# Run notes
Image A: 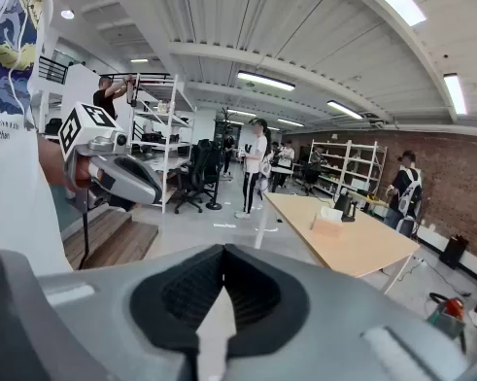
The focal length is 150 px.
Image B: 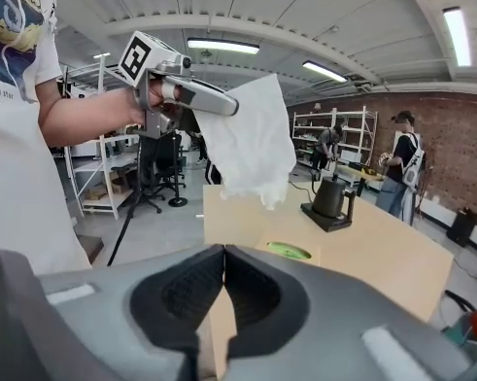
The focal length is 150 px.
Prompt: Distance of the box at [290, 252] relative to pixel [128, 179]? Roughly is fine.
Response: 1.8 m

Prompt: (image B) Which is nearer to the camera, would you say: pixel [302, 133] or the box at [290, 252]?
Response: The box at [290, 252]

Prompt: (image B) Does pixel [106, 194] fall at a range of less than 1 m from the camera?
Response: No

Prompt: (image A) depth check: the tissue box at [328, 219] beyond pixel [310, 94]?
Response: No

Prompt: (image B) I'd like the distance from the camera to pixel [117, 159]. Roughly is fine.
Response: 1.8 m

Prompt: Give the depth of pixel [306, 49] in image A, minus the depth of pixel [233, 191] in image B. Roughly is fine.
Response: 1.4 m

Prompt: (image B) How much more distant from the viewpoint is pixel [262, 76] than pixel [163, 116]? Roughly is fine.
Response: 3.1 m

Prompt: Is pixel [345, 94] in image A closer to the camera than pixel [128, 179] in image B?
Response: No

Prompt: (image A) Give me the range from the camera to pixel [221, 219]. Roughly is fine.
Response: 2.2 m

